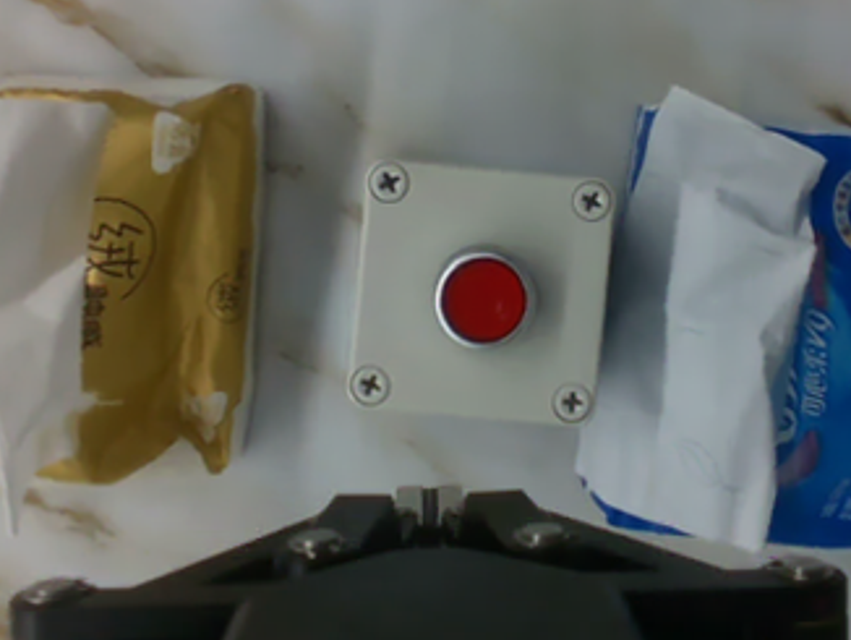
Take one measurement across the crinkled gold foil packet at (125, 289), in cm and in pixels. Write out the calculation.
True span ≈ 12.2 cm
Edges: (125, 87), (125, 474)
Span in pixels = 474 - 87 = 387 px
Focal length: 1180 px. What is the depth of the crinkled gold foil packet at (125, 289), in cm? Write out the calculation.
Depth = focal length × true span / span in pixels = 1180 × 12.2 / 387 = 37.2 cm
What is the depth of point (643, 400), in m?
0.384
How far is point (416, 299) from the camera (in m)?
0.343
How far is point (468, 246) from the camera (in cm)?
34.3
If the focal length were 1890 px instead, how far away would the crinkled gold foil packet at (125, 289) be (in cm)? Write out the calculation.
Depth = focal length × true span / span in pixels = 1890 × 12.2 / 387 = 59.6 cm
